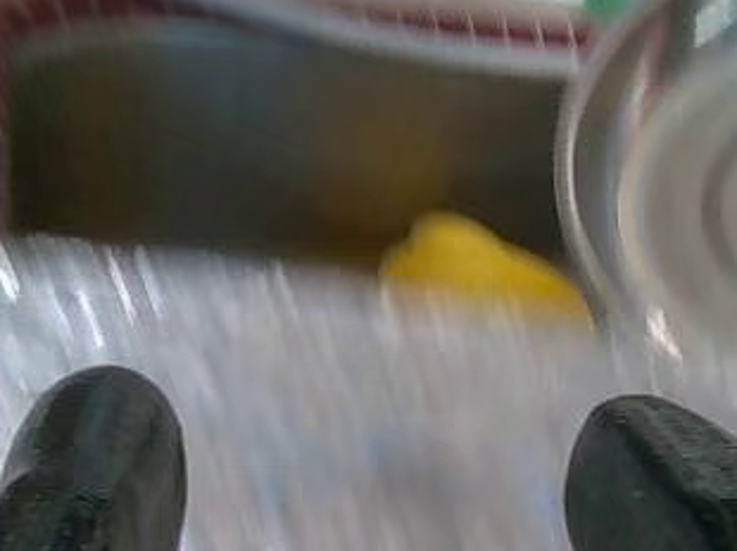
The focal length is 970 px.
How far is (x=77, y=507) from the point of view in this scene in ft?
0.225

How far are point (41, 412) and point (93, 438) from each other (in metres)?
0.015

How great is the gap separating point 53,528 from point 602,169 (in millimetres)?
256

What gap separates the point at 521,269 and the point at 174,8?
20.9cm

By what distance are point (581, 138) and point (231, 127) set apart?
21.7cm

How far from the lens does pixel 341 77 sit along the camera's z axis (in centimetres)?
47.1

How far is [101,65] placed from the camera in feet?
1.389

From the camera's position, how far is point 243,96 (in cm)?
46.2

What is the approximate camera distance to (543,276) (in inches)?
19.48

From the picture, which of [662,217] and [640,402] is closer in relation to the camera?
[640,402]

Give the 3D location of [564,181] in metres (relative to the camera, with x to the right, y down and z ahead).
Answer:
(0.056, -0.026, 0.288)

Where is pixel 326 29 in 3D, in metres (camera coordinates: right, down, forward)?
(-0.021, -0.112, 0.460)

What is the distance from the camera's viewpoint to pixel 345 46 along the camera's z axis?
0.464 m

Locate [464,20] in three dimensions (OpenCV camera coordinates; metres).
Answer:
(0.047, -0.127, 0.505)

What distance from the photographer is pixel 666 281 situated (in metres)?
0.298

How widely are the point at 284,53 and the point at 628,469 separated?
391 millimetres

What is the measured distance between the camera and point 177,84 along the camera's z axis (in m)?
0.449

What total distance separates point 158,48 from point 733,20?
0.242 m

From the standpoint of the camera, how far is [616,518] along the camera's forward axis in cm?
9.3
